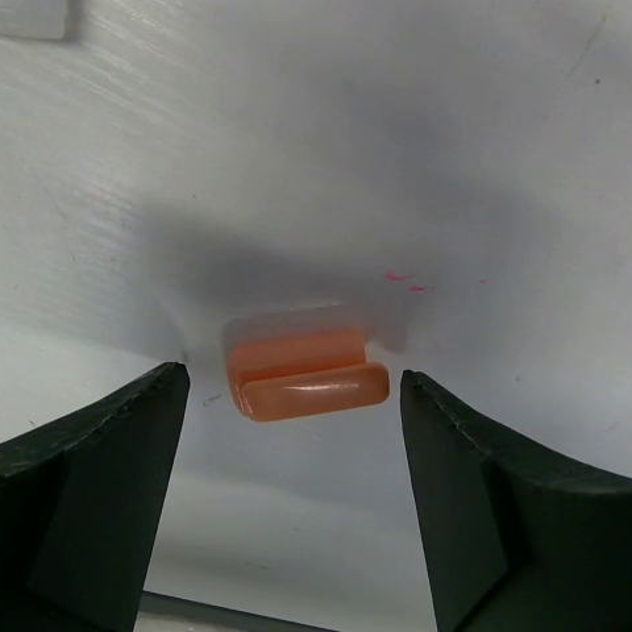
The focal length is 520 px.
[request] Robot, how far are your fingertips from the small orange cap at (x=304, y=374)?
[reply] 0.6 cm
